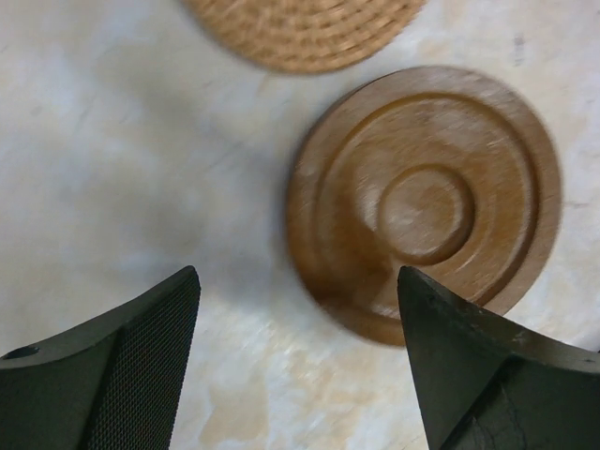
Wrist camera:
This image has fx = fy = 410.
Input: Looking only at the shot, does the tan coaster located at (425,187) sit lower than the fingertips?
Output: no
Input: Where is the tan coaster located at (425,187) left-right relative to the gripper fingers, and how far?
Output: 4.9 cm right
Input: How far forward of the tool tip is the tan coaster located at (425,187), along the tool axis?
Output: around 3.0 cm
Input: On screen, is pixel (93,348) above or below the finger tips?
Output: below
